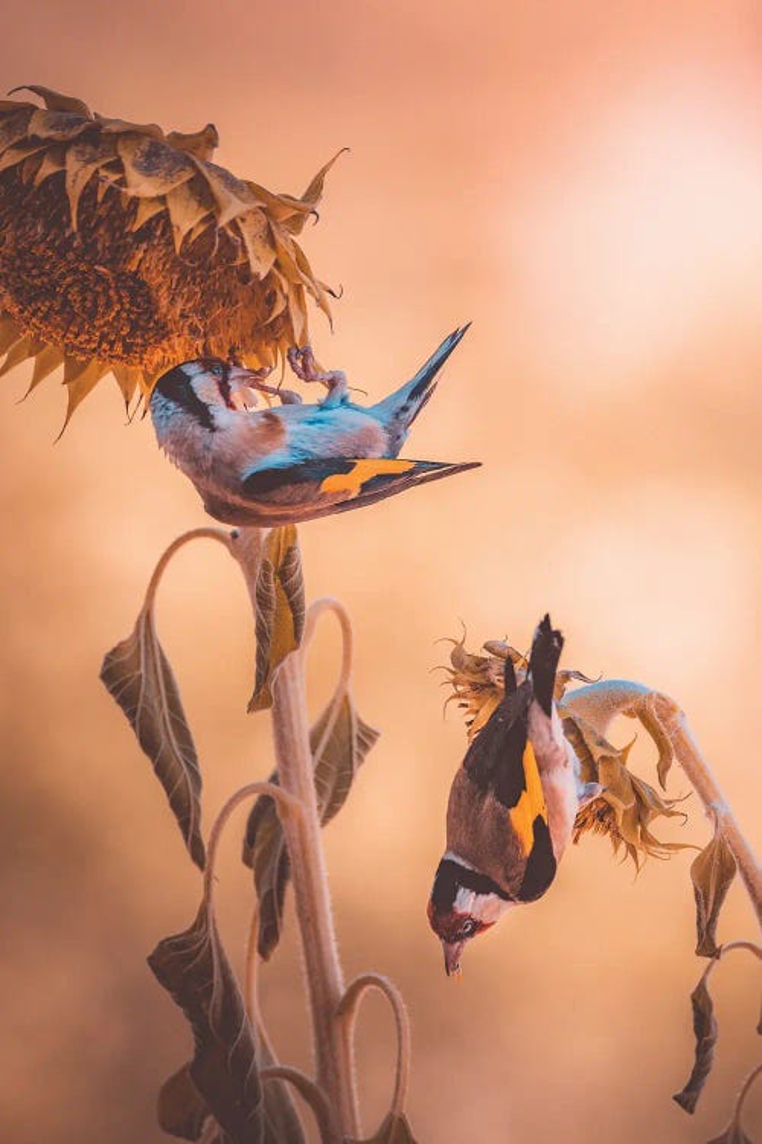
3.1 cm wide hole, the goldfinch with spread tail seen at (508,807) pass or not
no
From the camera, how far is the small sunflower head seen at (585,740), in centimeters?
Roughly 79.7 cm from the viewpoint.
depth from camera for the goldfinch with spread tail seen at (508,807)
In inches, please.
I'd say 28.4 in.
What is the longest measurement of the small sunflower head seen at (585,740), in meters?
About 0.111 m, I think.
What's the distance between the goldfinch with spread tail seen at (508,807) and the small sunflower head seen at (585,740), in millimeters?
Straight line: 84 mm.
